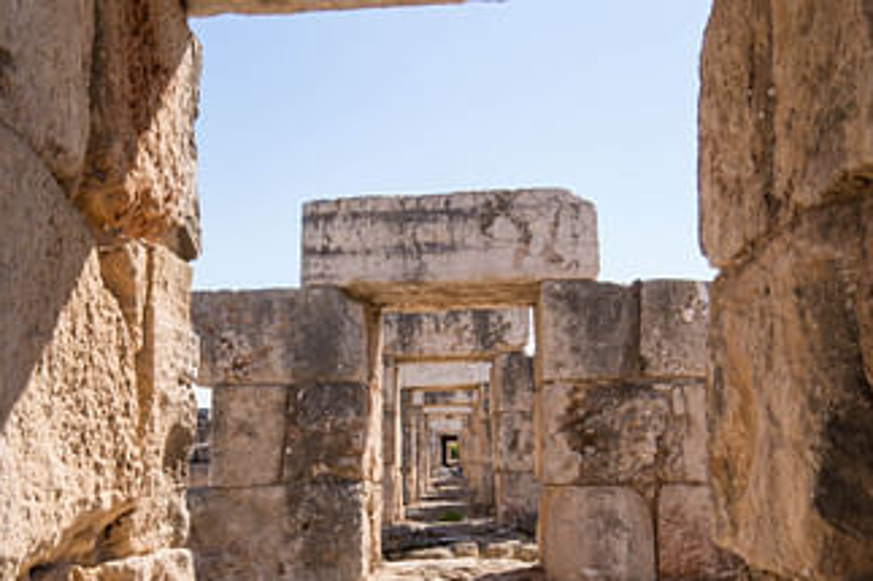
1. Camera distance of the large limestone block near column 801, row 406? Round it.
The large limestone block near column 801, row 406 sits about 219 centimeters away.
